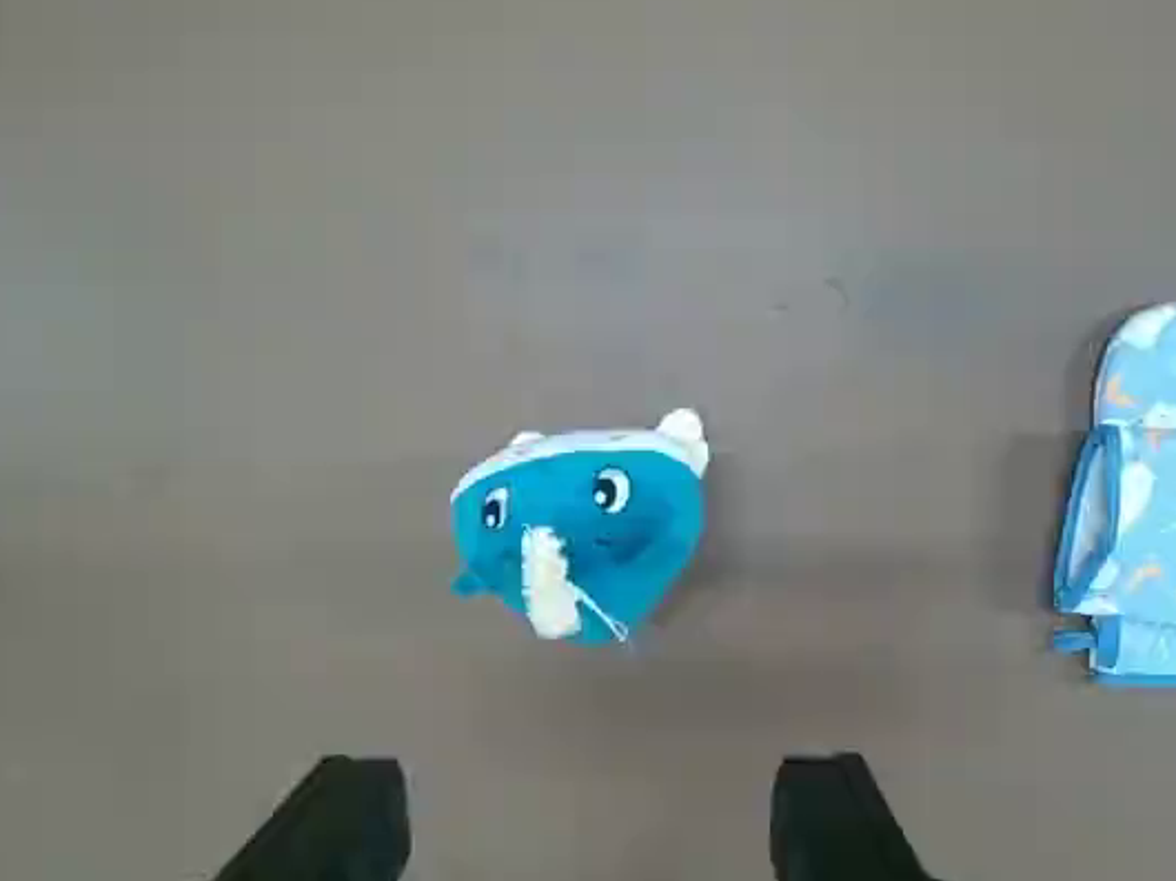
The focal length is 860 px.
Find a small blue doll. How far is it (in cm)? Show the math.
Position in the image: (580, 524)
Edges: (455, 536), (703, 522)
Apparent size = sqrt((703 - 455)^2 + (536 - 522)^2) = 248 px
True size: about 13.3 cm
Depth = focal length * true size / apparent size = 860 * 13.3 / 248 = 46.1 cm
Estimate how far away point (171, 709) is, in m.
0.644
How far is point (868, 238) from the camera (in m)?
0.576
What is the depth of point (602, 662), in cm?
62.6
